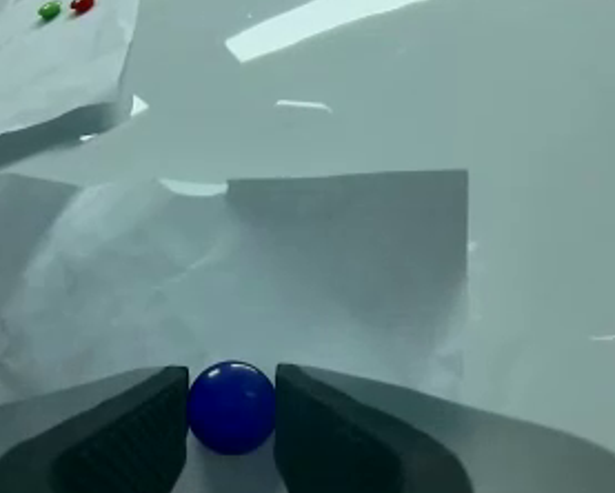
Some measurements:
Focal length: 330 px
Compare the sheet located at (265, 249) with the spot at pixel (192, 49): which one is closer to the camera? If something is missing from the image, reply "NOT_FOUND". -> That's the sheet located at (265, 249).
